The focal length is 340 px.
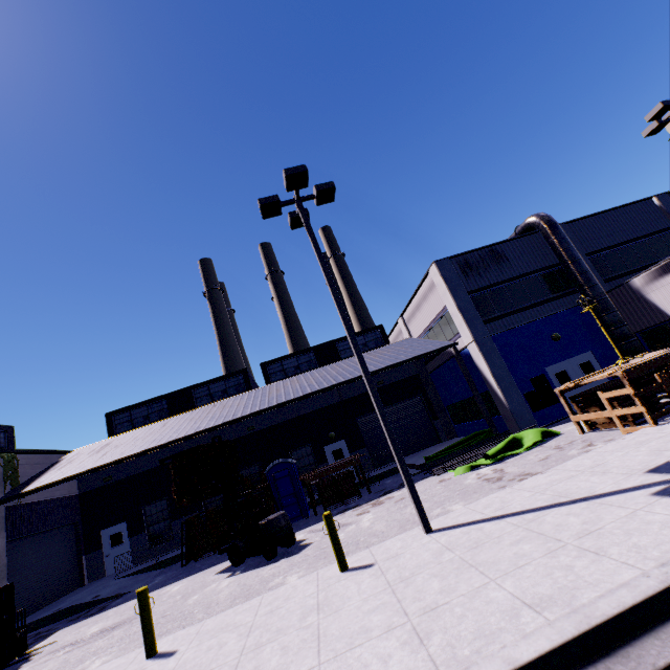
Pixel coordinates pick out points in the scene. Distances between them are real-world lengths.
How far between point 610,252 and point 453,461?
54.5 ft

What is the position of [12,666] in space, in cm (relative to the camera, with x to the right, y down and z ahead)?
(-971, 996, 1007)

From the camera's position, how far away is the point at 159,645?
6.98 m

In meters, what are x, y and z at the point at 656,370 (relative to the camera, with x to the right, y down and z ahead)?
(10.68, 1.16, 11.12)

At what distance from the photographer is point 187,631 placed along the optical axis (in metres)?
7.14

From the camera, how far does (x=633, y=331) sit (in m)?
17.8

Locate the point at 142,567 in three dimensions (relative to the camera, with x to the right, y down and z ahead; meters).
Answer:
(-9.95, 12.06, 17.34)

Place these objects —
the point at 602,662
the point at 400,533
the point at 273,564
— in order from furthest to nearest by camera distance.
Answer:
the point at 273,564, the point at 400,533, the point at 602,662

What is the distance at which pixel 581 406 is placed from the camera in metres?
12.4

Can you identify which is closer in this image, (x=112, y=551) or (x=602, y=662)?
(x=602, y=662)

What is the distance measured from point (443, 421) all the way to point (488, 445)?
322 inches

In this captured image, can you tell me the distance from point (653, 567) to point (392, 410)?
20322mm

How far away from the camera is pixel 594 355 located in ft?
59.0

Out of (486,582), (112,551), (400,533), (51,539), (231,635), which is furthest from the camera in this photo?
(112,551)

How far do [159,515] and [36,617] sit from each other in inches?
262

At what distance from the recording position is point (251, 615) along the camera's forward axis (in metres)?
6.75

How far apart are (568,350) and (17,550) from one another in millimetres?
29415

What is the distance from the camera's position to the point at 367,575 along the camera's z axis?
21.5 ft

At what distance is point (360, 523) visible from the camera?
1127cm

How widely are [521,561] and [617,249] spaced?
2288 centimetres

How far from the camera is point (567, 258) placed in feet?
61.3

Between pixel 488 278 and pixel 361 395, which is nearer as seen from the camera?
pixel 488 278
